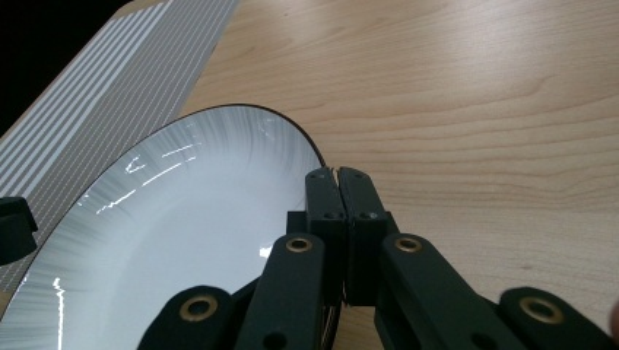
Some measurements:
I'd like the distance from the camera to the spot at column 343, row 219. Measure in cm. Roughly is fine. Answer: Approximately 8 cm
Where in the image do you see the plate, and how far from the camera (in cm)? Answer: column 190, row 219, 19 cm
What's the range from the camera to the spot at column 482, row 196? Measure in cm. Roughly is fine. Answer: Approximately 15 cm
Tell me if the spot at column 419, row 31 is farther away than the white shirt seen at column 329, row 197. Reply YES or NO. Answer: This image doesn't seem to have a white shirt in it.
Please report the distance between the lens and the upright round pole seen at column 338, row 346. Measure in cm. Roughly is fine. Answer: No upright round pole in view, so I can't say.
